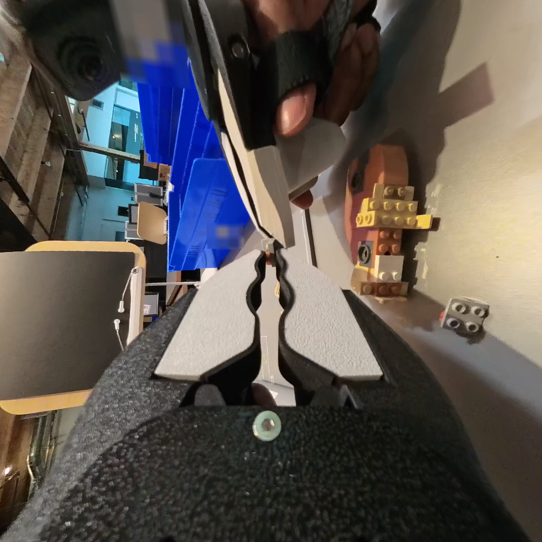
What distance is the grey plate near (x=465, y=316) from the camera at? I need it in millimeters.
110
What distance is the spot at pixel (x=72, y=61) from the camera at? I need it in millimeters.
118
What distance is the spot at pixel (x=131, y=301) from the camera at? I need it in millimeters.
496
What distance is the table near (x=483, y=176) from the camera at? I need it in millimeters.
112
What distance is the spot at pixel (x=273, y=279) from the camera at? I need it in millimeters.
282
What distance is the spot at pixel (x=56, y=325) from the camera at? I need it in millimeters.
463
